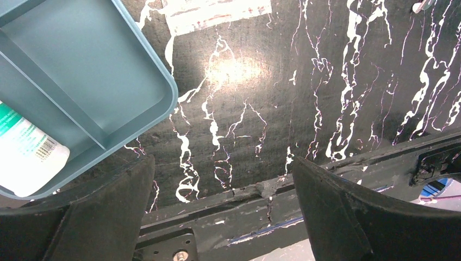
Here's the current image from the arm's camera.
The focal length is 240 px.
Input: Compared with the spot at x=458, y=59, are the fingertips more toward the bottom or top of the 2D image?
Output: bottom
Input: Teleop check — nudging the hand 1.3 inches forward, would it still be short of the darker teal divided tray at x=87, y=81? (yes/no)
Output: yes
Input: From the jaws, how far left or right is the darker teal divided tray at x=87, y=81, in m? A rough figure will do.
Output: 0.11 meters to the left
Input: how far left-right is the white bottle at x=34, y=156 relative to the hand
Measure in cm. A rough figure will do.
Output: 13 centimeters to the left
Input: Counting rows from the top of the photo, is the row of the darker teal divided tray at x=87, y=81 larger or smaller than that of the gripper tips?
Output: smaller
